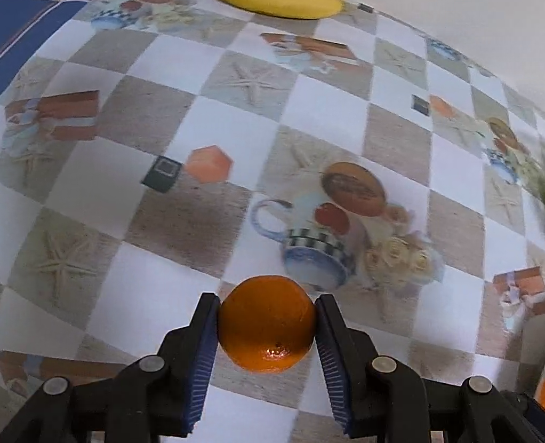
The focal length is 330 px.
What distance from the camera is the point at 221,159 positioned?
0.713ft

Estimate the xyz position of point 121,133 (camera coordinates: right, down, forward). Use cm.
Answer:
(-10.7, -6.2, 21.0)

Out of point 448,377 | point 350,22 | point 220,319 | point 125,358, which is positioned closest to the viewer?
point 220,319

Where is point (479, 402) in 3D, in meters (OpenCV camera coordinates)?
(0.048, 0.042, 0.056)

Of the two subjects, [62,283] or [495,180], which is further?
[495,180]

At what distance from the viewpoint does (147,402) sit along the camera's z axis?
2.40 inches

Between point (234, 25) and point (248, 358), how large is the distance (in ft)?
0.961

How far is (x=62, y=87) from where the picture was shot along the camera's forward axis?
0.213m

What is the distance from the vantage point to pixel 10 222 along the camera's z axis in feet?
0.560

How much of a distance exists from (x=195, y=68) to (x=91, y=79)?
0.088 meters

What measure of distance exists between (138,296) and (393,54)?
1.106ft

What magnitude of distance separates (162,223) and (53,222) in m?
0.076

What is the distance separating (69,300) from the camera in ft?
0.541

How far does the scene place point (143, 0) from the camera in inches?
10.65

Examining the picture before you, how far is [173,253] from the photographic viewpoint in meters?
0.190

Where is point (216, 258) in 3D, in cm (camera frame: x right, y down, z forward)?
(-3.4, 2.2, 19.4)

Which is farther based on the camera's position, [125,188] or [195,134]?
[195,134]

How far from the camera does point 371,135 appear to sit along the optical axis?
253mm

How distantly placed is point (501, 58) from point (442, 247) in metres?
0.327

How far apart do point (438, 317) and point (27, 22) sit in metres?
0.488

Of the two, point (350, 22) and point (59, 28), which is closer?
point (59, 28)

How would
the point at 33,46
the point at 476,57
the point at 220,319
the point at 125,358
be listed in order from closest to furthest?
1. the point at 220,319
2. the point at 125,358
3. the point at 33,46
4. the point at 476,57

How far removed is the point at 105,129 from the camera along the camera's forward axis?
20.8 centimetres
